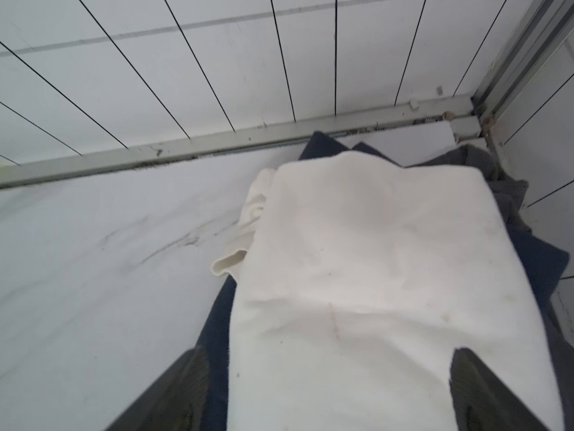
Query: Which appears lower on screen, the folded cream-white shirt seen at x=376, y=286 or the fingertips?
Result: the fingertips
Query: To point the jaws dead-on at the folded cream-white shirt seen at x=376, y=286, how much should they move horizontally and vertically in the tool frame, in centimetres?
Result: 3.4 centimetres to the right, 5.6 centimetres down
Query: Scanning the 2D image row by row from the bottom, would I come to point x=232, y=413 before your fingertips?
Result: yes
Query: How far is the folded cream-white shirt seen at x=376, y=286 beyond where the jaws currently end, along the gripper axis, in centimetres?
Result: about 9.0 centimetres
